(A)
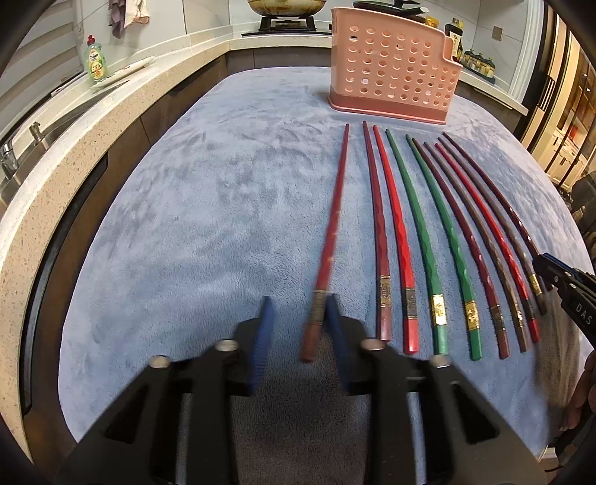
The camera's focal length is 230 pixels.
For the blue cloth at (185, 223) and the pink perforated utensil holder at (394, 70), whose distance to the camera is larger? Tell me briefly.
The pink perforated utensil holder is the more distant one.
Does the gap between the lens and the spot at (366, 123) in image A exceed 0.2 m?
Yes
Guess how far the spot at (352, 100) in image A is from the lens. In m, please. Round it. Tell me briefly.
Approximately 0.25 m.
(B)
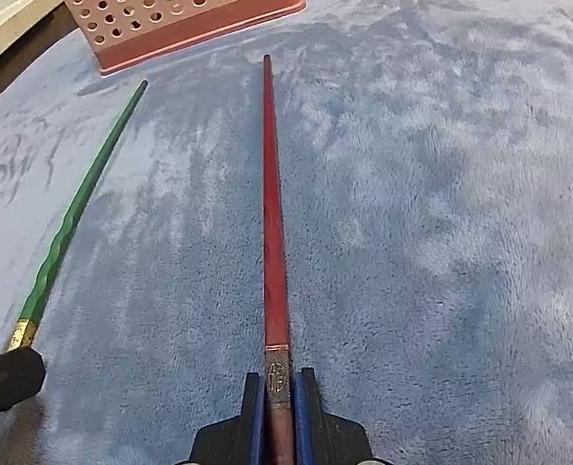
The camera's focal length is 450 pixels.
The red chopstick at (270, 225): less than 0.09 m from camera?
No
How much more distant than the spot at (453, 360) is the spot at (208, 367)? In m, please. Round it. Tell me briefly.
Depth difference is 0.02 m.
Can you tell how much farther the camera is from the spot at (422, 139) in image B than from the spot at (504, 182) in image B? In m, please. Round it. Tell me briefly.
By about 0.03 m.
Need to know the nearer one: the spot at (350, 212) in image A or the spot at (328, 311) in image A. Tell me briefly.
That would be the spot at (328, 311) in image A.
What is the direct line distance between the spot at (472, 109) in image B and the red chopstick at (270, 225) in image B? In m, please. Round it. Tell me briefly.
About 0.10 m.
